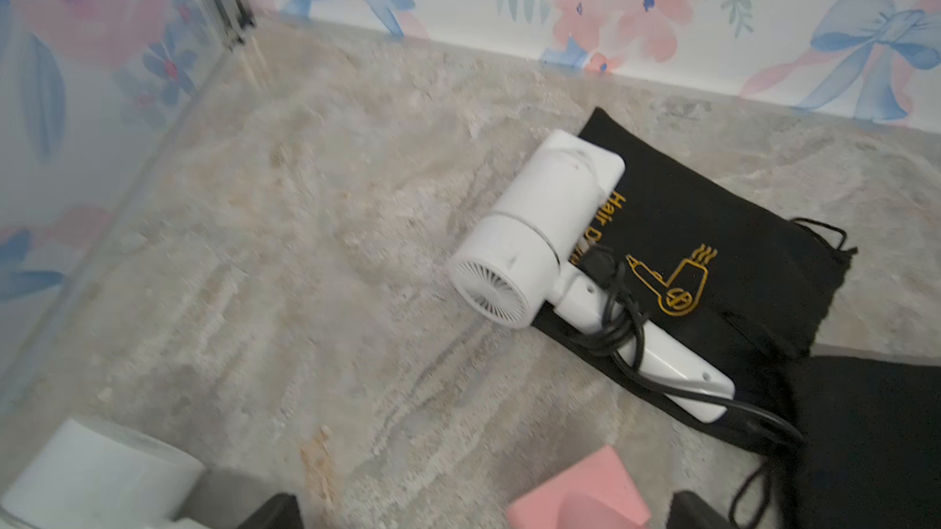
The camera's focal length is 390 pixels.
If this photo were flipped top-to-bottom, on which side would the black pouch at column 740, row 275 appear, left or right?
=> right
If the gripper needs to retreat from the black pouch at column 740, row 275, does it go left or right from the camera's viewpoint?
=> left
